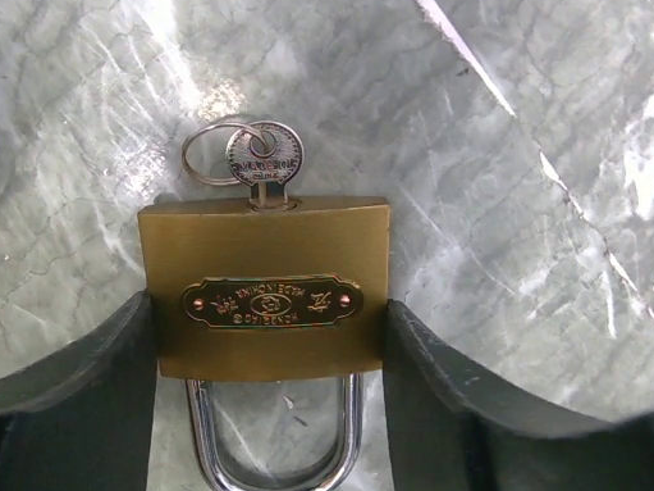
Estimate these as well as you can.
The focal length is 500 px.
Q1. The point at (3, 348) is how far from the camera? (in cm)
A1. 15.1 centimeters

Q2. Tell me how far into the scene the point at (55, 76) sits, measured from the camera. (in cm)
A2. 12.8 centimeters

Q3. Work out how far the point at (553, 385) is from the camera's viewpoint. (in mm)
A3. 173 millimeters

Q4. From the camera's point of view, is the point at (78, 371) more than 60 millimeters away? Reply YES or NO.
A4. YES

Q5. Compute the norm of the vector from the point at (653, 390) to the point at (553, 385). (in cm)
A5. 3.6 centimeters

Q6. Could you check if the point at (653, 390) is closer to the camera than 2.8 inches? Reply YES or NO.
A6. NO

